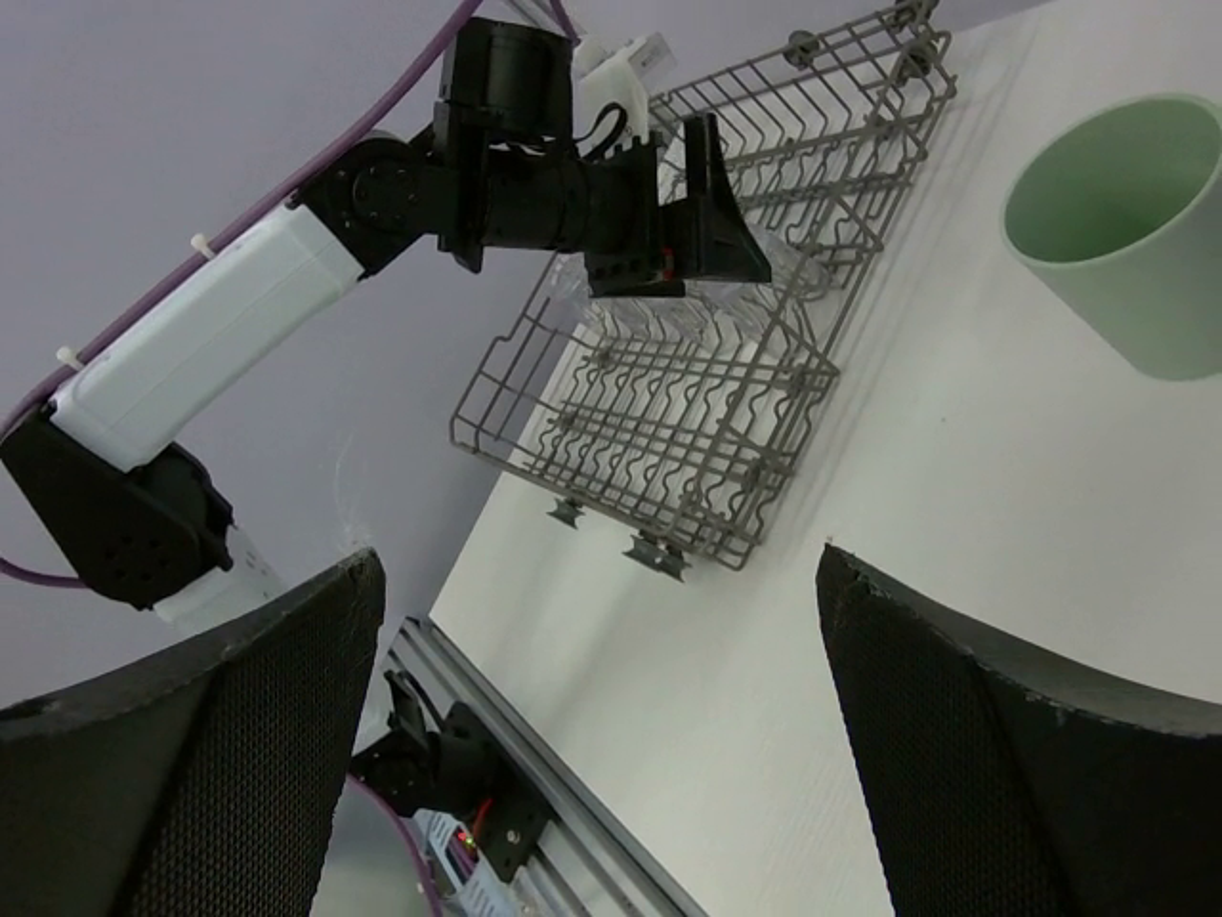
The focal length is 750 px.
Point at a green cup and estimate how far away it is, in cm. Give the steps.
Pixel: (1114, 214)
Opposite edges: (1112, 107), (1112, 344)
Apparent size = 344 - 107 = 237 px
Real size ≈ 11.0 cm
Distance from the camera = focal length × real size / apparent size = 750 × 11.0 / 237 = 34.8 cm
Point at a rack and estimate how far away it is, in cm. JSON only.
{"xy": [673, 428], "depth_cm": 68.1}
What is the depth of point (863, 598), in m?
0.121
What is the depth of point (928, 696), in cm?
9.7
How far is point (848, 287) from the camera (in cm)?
59.7
